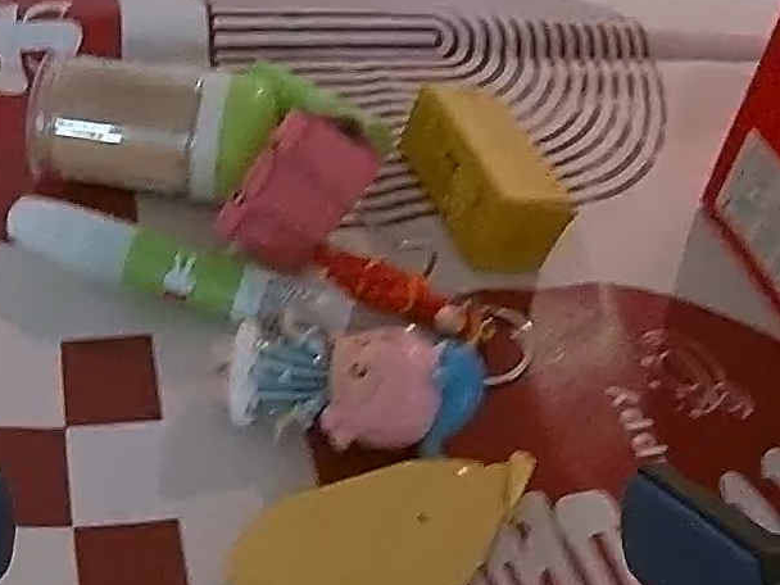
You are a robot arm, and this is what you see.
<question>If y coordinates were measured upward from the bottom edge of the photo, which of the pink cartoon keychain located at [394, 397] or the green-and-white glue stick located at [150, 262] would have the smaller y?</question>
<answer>the pink cartoon keychain</answer>
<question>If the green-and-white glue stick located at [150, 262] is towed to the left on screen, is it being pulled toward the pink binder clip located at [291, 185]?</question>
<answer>no</answer>
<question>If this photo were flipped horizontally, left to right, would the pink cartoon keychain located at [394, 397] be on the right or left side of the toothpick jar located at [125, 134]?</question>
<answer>left</answer>
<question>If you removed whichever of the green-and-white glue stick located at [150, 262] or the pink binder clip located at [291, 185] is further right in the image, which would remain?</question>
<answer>the green-and-white glue stick</answer>
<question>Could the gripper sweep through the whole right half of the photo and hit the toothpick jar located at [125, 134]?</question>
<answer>no</answer>
